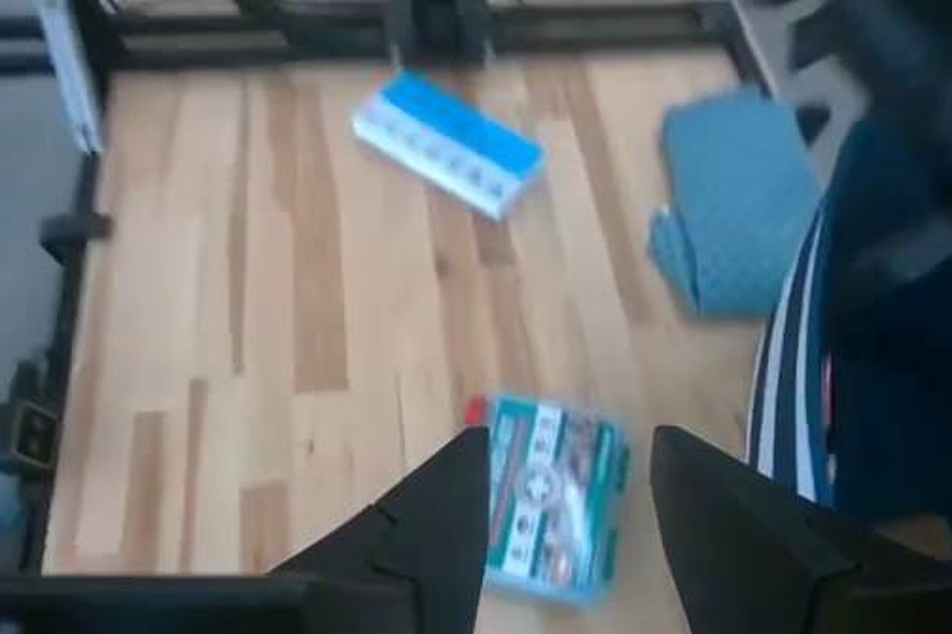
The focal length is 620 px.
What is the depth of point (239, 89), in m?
0.683
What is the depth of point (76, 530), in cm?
47.1
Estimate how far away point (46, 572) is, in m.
0.457
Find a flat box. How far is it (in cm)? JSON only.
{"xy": [549, 496], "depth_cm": 46.8}
